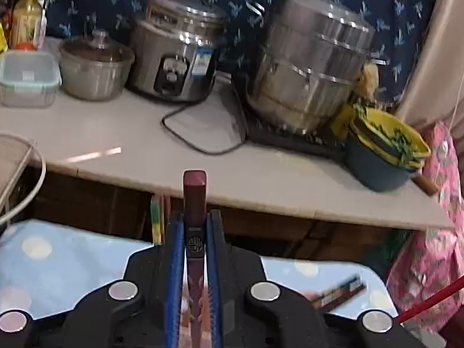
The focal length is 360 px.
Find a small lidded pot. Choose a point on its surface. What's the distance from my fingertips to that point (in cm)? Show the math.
Where the fingertips would meet: pixel (193, 220), depth ≈ 13.1 cm
Small lidded pot: pixel (95, 66), depth ≈ 79.5 cm
Forward = object depth − fingertip depth = 79.5 − 13.1 = 66.4 cm
Right of the fingertips ≈ -22.5 cm
Down from the fingertips ≈ -17.1 cm
Distance = √(forward² + right² + down²) = √(66.4² + (-22.5)² + (-17.1)²) = 72.2 cm
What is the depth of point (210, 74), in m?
0.95
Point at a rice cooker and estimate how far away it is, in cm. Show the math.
Position in the image: (179, 57)
Edges: (132, 38), (217, 57)
Size in pixels = √((217 − 132)² + (57 − 38)²) = 87 px
Actual size ≈ 22.1 cm
Distance = focal length × actual size / size in pixels = 360 × 22.1 / 87 = 91.4 cm
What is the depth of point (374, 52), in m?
1.10
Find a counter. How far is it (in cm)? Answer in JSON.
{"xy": [134, 151], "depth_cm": 72.0}
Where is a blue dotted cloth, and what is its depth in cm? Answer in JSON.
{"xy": [52, 261], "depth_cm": 47.6}
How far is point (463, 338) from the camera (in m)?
0.80
